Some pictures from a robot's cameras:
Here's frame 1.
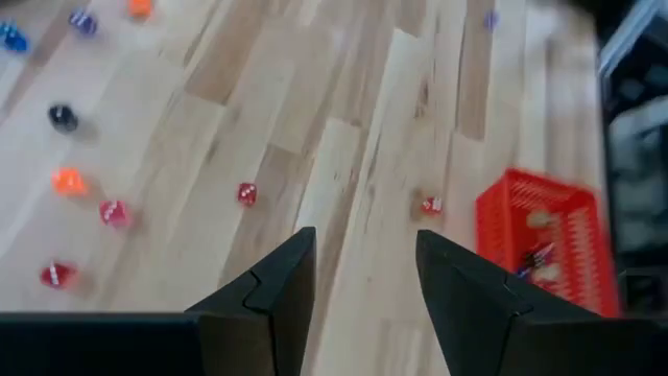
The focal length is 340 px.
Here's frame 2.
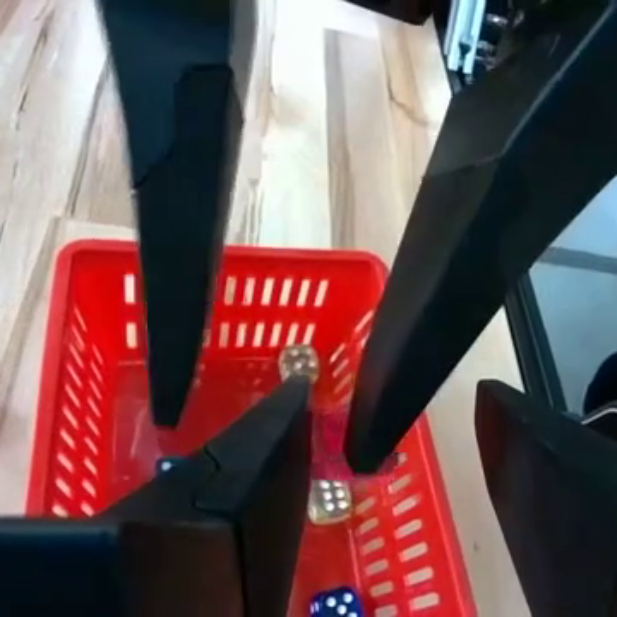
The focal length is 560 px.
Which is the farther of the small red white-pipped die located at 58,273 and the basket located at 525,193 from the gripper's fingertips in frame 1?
the basket
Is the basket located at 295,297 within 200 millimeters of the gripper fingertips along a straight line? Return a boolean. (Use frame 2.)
true
